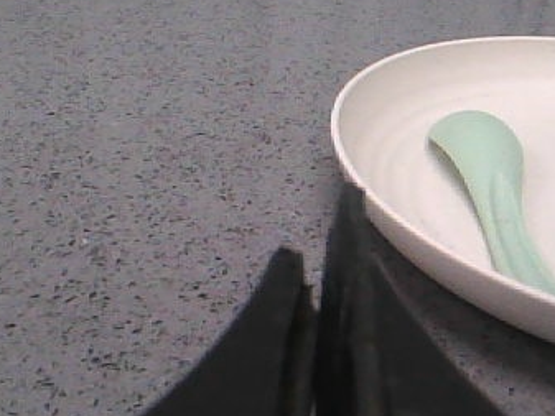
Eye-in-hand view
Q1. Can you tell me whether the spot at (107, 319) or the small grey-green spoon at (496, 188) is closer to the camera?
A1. From the camera's viewpoint, the closer of the spot at (107, 319) and the small grey-green spoon at (496, 188) is the spot at (107, 319).

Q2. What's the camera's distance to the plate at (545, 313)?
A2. The plate at (545, 313) sits 0.212 m from the camera.

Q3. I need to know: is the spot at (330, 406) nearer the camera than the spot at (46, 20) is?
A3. Yes

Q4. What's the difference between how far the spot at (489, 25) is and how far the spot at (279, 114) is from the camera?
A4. The extra depth of the spot at (489, 25) over the spot at (279, 114) is 0.135 m.

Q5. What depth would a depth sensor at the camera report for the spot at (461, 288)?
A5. The camera sees the spot at (461, 288) at a depth of 0.231 m.

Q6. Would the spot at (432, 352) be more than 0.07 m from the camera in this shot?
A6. Yes

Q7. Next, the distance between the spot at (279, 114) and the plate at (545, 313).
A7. The segment joining the spot at (279, 114) and the plate at (545, 313) has a length of 0.187 m.

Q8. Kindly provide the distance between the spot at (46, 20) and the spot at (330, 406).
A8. The vector from the spot at (46, 20) to the spot at (330, 406) has a length of 0.415 m.

